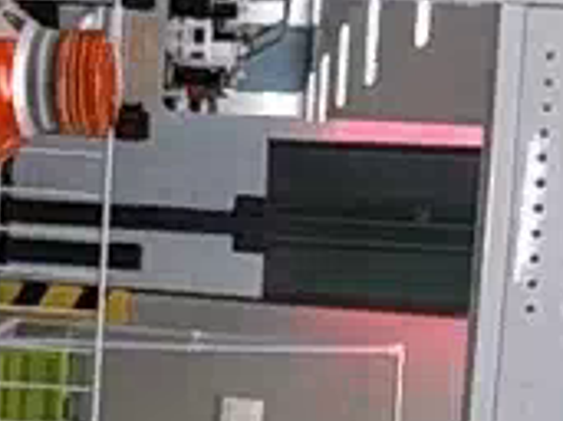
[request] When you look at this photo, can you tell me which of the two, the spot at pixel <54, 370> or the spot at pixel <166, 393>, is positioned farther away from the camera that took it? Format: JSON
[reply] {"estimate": "spot at pixel <166, 393>"}
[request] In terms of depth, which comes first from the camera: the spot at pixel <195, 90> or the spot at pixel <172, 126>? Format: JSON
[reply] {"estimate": "spot at pixel <172, 126>"}
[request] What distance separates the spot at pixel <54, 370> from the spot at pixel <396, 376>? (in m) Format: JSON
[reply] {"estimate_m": 0.98}
